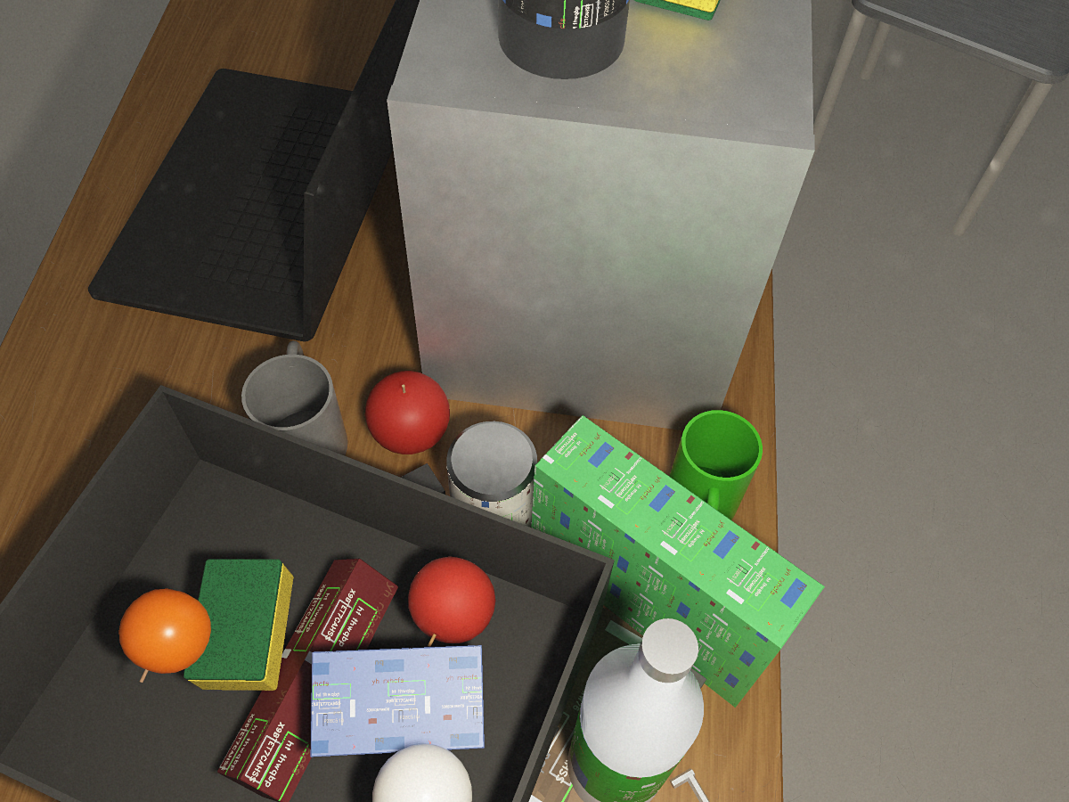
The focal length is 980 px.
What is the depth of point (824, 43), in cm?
257.7
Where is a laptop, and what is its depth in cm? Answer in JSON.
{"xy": [251, 199], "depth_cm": 106.5}
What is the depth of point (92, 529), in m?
0.778
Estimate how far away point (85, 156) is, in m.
2.291
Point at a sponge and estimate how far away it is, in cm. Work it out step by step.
Position in the image: (243, 624)
Endpoints: (229, 689), (248, 559)
Size in pixels = √((248 − 229)² + (689 − 559)²) = 131 px
Real size ≈ 9.8 cm
Distance from the camera = focal length × real size ÷ size in pixels = 980 × 9.8 ÷ 131 = 73.3 cm
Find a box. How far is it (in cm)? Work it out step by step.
Position in the image: (396, 699)
Endpoints: (311, 704), (482, 697)
Size in pixels = √((482 − 311)² + (704 − 697)²) = 171 px
Real size ≈ 11.9 cm
Distance from the camera = focal length × real size ÷ size in pixels = 980 × 11.9 ÷ 171 = 68.2 cm
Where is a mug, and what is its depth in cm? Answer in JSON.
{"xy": [718, 455], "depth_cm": 89.1}
